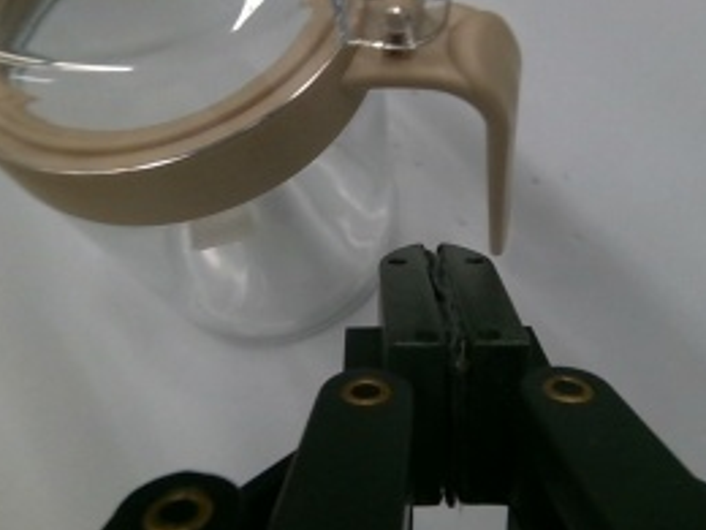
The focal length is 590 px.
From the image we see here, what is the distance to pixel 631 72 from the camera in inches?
7.69

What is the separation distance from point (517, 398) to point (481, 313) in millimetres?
16

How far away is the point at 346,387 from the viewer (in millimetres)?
72

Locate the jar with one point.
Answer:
(213, 142)

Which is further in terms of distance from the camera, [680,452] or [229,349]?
[229,349]

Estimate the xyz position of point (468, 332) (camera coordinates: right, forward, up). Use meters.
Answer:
(0.016, 0.079, -0.009)

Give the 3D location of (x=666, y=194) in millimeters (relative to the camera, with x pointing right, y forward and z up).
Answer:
(97, 177, 22)

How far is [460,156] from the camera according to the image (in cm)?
19.2

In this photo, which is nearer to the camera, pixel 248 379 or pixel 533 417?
pixel 533 417

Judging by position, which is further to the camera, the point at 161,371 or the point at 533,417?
the point at 161,371

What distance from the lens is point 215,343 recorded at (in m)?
0.178

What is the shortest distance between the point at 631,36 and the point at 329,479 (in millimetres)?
202

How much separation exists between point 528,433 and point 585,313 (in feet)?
0.358

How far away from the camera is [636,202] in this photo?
6.97 inches

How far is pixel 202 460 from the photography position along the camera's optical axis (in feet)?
0.543

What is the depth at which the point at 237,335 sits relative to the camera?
7.01 inches

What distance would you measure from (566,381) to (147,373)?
0.453 ft

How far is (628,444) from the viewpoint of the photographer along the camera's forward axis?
0.060 meters
